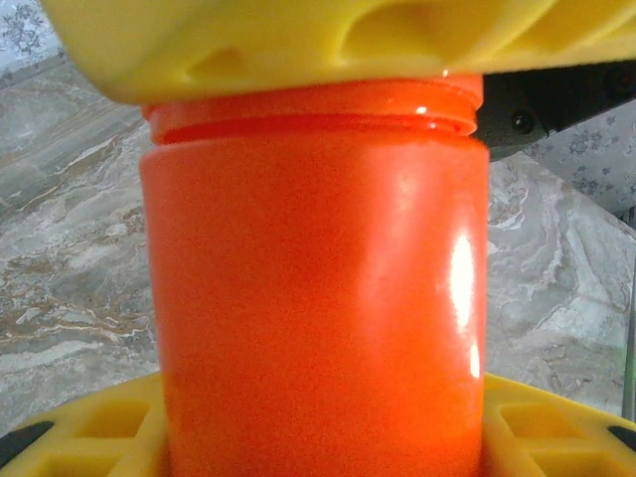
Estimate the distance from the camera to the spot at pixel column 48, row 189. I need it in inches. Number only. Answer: 13.6
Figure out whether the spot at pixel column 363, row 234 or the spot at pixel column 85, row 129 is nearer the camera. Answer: spot at pixel column 363, row 234
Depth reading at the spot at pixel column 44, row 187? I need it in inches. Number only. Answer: 13.6
